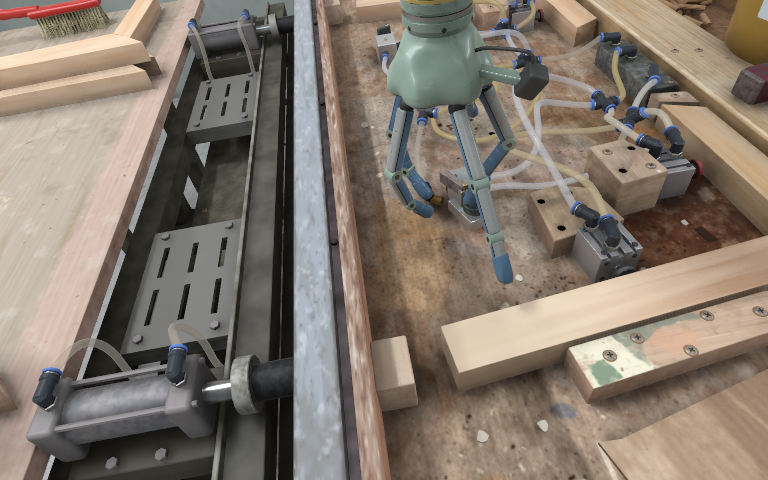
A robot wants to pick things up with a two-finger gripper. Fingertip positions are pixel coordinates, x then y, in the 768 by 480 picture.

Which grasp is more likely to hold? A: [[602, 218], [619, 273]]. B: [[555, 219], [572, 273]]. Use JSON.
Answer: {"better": "A", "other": "slips"}

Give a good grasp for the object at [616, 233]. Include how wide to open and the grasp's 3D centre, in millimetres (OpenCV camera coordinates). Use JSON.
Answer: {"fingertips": [[562, 219], [635, 260]], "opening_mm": 84, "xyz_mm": [218, -1, 481]}

